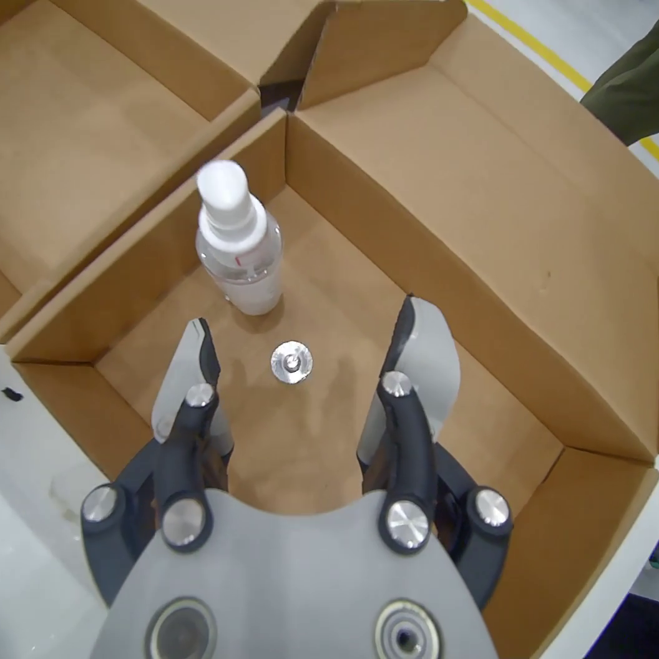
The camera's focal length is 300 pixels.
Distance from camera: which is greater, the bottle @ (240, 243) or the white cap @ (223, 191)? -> bottle
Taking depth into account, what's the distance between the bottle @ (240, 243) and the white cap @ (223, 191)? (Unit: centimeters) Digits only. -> 2.5
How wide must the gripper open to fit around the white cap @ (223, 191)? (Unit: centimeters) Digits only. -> 1.5
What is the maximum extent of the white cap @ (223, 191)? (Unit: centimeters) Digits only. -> 2.3
